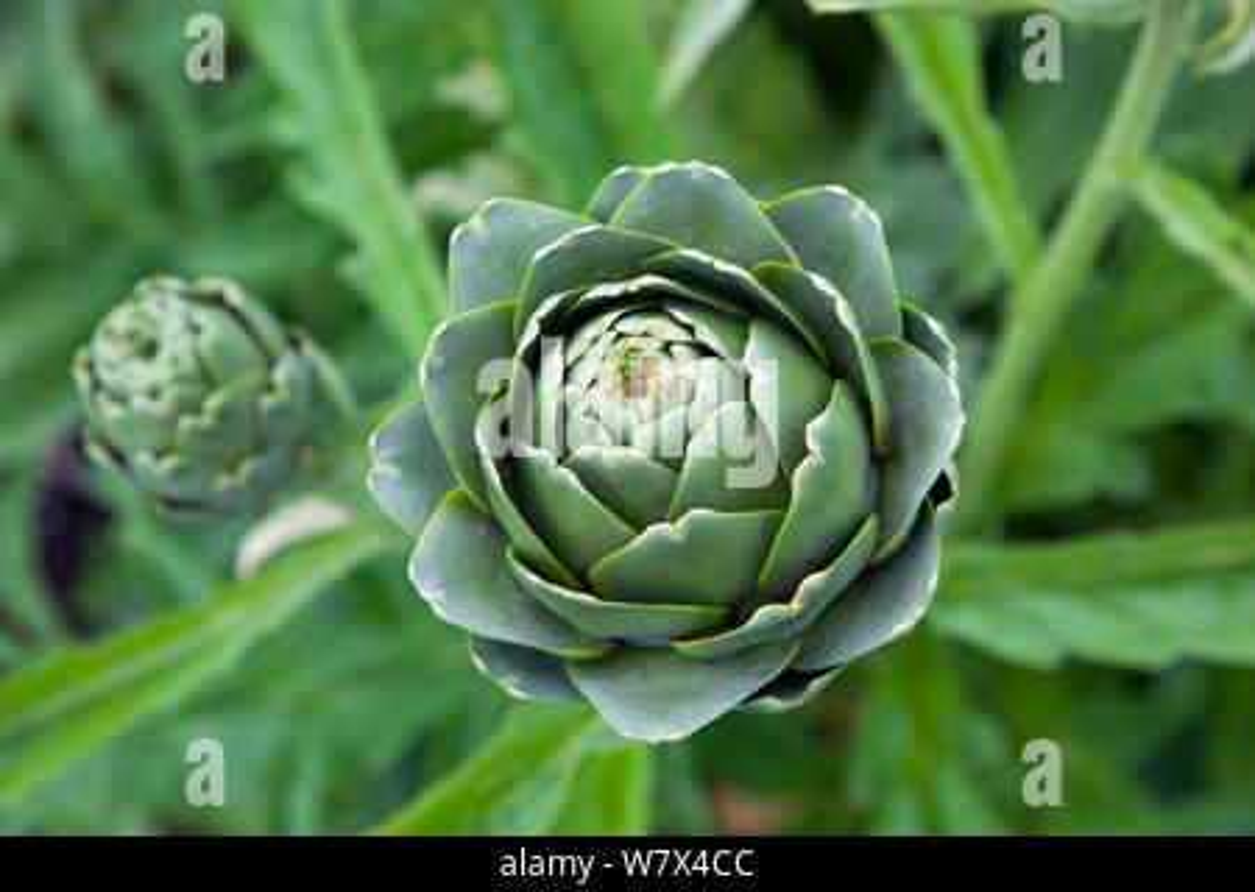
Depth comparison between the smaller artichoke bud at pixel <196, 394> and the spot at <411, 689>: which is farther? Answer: the spot at <411, 689>
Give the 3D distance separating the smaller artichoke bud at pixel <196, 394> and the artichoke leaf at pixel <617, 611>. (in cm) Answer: 12.1 centimetres
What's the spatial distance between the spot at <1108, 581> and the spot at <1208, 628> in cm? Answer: 2.6 centimetres
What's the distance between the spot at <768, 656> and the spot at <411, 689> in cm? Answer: 21.8 centimetres
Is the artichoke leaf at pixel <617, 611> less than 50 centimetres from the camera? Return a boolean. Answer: true
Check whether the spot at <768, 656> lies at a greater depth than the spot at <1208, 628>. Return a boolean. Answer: false
